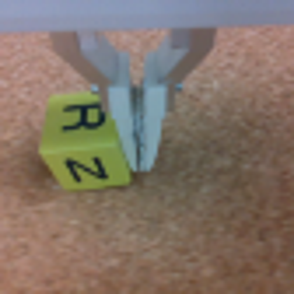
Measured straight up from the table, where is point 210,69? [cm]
0.0 cm.

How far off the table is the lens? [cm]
16.4 cm.

